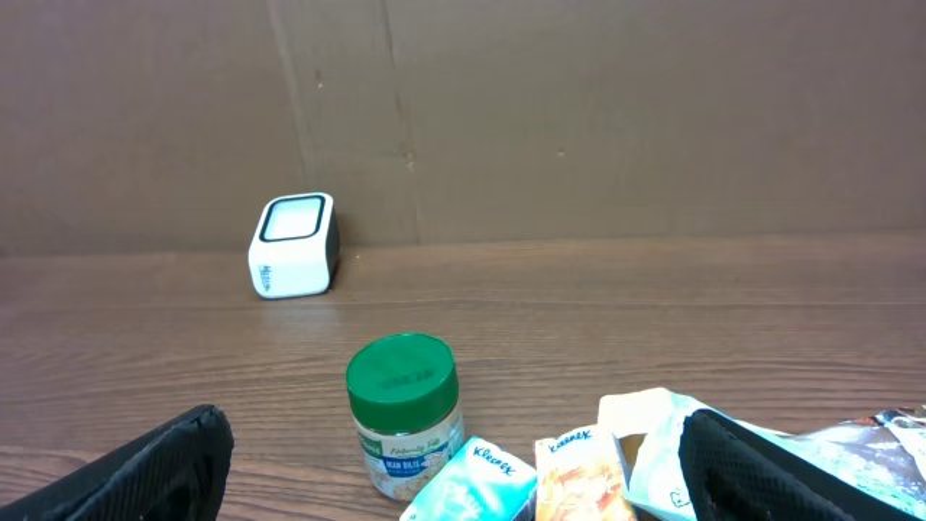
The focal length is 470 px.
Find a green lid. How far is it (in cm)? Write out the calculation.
Position in the image: (402, 388)
Endpoints: (350, 394), (455, 374)
Apparent span = √((455 - 350)² + (394 - 374)²) = 107 px
True span ≈ 5.9 cm
Distance from the camera = focal length × true span / apparent span = 470 × 5.9 / 107 = 25.9 cm
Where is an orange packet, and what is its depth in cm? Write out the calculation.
Position in the image: (580, 469)
Endpoints: (539, 474), (623, 473)
Apparent span = √((623 - 539)² + (474 - 473)²) = 84 px
True span ≈ 4.6 cm
Distance from the camera = focal length × true span / apparent span = 470 × 4.6 / 84 = 25.7 cm
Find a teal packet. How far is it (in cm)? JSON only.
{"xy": [483, 485], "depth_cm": 26.2}
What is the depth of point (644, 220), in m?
0.588
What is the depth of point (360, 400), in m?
0.256
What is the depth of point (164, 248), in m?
0.740
